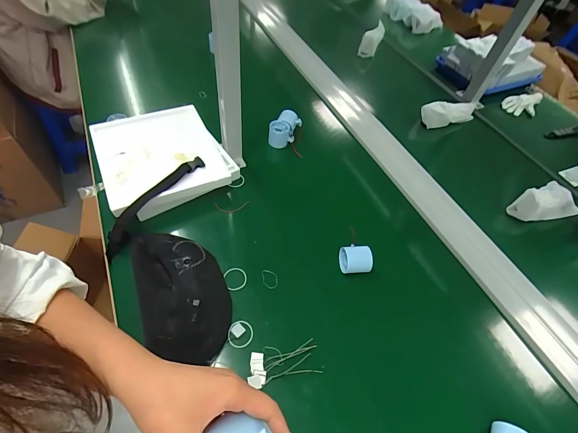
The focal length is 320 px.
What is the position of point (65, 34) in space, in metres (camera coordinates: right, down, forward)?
(-0.763, -0.620, 1.087)

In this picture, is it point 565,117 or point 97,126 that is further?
point 565,117

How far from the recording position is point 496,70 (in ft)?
3.59

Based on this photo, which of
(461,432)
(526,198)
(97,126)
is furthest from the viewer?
(526,198)

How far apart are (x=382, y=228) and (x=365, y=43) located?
0.81 meters

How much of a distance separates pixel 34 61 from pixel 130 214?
3.162ft

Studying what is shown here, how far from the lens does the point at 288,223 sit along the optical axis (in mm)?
1413

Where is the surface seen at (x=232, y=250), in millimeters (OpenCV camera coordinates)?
(-143, 85, 798)

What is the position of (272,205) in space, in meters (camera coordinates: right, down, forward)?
(-0.073, -0.046, 1.356)

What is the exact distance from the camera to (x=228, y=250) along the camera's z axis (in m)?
0.80

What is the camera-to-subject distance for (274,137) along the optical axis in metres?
0.88

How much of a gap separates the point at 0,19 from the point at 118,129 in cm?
77.5

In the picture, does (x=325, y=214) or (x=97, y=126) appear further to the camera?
(x=325, y=214)

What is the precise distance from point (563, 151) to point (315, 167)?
0.83 m

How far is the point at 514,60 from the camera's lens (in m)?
1.17

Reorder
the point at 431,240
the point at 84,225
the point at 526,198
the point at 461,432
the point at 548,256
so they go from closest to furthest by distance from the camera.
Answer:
the point at 461,432, the point at 526,198, the point at 548,256, the point at 84,225, the point at 431,240

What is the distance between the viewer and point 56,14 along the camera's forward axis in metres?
0.99

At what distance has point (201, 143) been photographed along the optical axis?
2.372 feet

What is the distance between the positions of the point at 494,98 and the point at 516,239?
585mm

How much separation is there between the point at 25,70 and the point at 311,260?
4.497 ft

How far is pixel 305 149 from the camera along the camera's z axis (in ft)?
4.28

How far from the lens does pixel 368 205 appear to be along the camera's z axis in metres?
1.48

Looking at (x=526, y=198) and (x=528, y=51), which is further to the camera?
(x=528, y=51)
